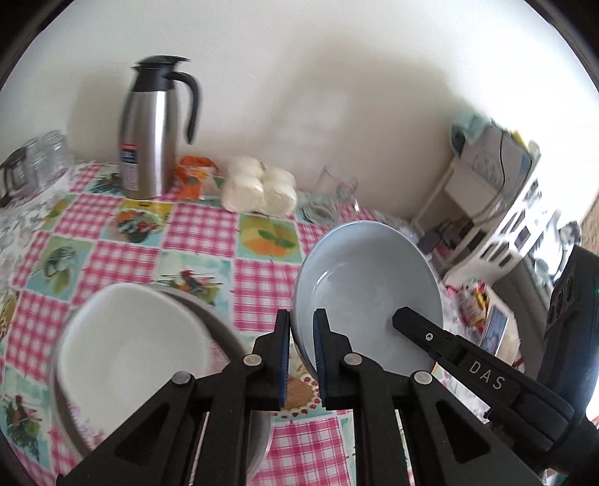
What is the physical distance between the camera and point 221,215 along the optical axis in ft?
1.345

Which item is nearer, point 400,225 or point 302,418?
point 302,418

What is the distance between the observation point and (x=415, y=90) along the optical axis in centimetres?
42.3

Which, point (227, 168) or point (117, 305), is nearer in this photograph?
point (117, 305)

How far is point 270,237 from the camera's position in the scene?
41.6 centimetres

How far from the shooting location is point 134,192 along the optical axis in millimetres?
350

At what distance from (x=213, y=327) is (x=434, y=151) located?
73.0 cm

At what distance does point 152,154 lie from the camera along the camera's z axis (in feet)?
1.048

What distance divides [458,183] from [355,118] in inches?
14.61

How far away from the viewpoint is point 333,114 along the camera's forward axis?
18.54 inches

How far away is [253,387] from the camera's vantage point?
0.069m

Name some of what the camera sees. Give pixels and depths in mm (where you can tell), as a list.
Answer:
- grey plate (221,329): 216 mm
- steel thermos jug (153,127): 288 mm
- checked tablecloth (198,224): 375 mm
- white squarish bowl (127,347)
- light blue bowl (367,276): 178 mm

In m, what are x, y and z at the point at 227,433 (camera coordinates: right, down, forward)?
(-0.019, 0.047, 0.046)

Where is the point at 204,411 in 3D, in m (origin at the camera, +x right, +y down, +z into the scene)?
(-0.034, 0.056, 0.064)

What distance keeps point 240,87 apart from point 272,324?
1.579 ft

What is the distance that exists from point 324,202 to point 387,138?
27.6 centimetres

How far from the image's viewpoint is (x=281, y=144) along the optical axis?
51.5 cm

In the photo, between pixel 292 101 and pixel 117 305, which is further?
pixel 292 101
